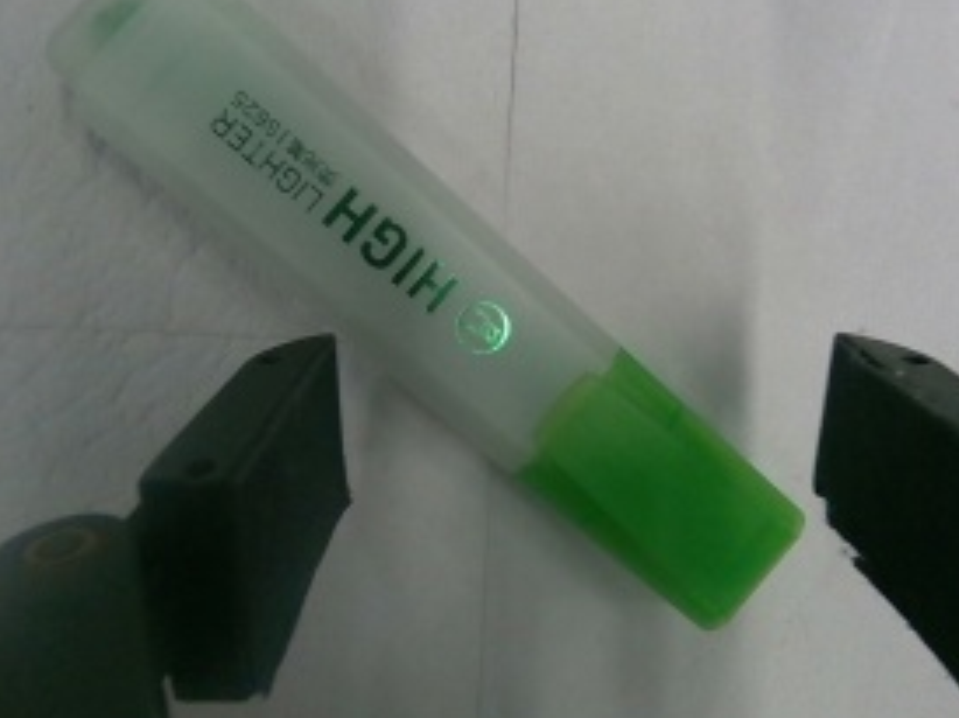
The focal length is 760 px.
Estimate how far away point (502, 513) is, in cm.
12.0
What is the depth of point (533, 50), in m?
0.11
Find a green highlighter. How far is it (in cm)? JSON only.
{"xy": [197, 89], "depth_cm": 9.4}
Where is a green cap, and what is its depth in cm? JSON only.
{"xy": [635, 471], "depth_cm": 10.8}
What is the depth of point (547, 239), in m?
0.12
